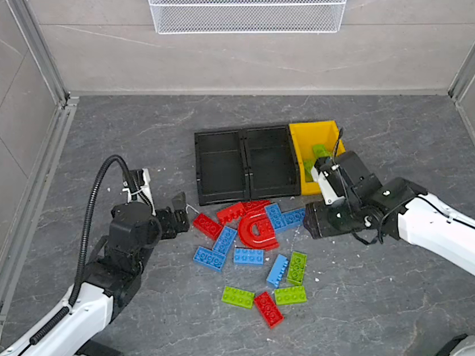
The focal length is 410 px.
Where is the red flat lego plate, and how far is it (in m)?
(213, 229), 0.935 m
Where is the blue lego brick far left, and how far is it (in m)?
(207, 257), 0.898 m
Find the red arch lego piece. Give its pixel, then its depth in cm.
(257, 230), 94.6 cm
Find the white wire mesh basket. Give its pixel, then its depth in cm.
(182, 0), 90.3 cm
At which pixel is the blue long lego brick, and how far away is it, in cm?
(224, 241), 91.9 cm
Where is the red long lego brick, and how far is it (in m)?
(234, 213), 0.959 m
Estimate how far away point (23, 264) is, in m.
0.91
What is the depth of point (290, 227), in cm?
96.2
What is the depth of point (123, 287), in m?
0.62
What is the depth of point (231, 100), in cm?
122.2
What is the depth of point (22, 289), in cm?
87.3
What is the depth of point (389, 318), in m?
0.83
